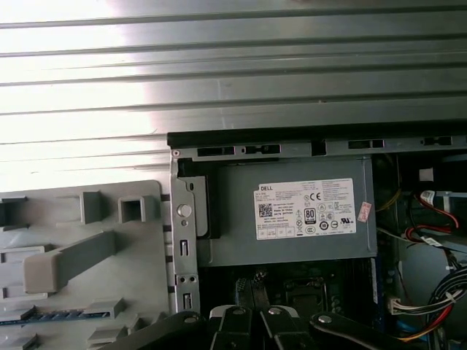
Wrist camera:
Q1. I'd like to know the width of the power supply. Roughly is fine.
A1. Approximately 3 in

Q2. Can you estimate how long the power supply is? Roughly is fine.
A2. Approximately 5 in

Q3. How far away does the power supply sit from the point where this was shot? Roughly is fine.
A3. Approximately 9 in

